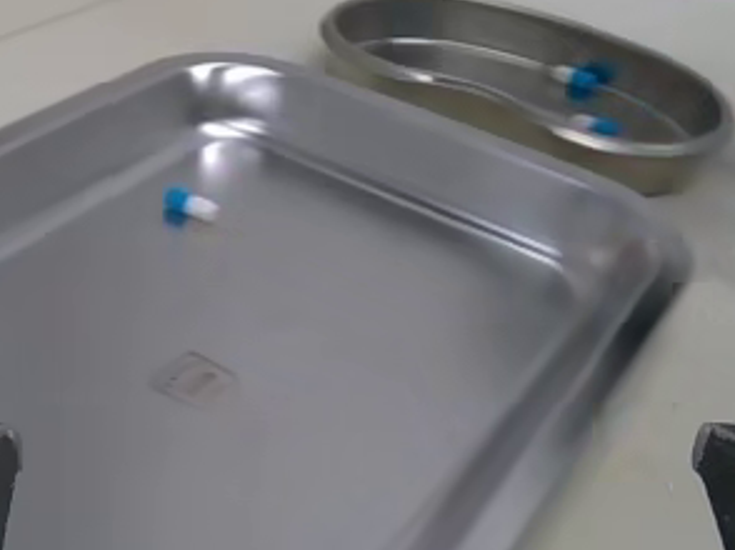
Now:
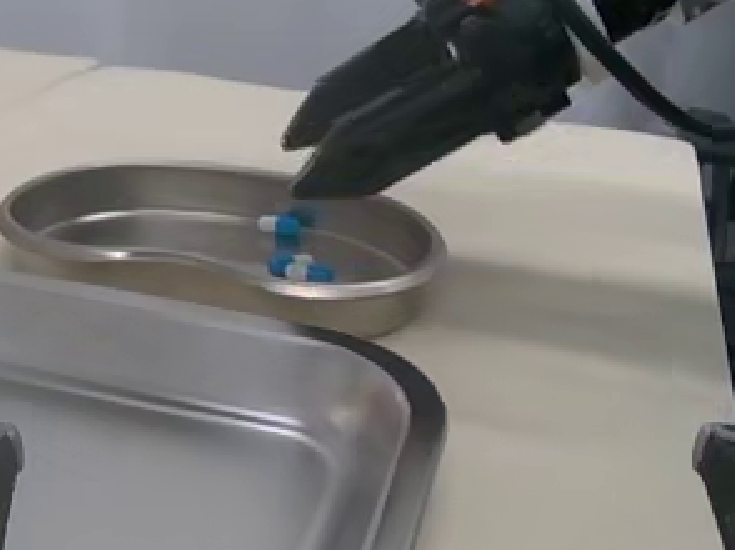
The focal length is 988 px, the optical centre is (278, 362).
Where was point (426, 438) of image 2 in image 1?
[666, 292]
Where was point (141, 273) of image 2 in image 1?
[441, 97]
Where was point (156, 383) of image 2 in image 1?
[438, 196]
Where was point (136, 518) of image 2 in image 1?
[403, 301]
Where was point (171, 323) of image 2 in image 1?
[462, 146]
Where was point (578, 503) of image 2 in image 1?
out of view
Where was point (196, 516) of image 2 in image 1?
[453, 310]
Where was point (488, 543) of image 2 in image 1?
[703, 389]
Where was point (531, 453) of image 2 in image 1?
out of view
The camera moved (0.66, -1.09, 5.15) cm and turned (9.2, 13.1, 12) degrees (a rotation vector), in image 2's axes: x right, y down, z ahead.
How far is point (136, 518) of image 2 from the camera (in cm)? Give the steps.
Match in image 1: (403, 301)
Lens distortion: small
Without the rotation = (403, 301) rotated by (-9.2, -13.1, -12) degrees = (179, 459)
Disparity in y = 459 − 518 = -59 px
Pixels from centre = 459 − 362 = 97 px
Depth = (focal length × move down − pixels from centre × move ahead) ÷ disparity = (988 × (-1.09) − 97 × 5.15) ÷ (-59) = (-1076.92 − 499.55) ÷ (-59) = -1576.47 ÷ (-59) = 26.7 cm
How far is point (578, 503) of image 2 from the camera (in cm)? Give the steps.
Match in image 1: out of view, so can't triangulate
Depth by eye ≈ 27.9 cm
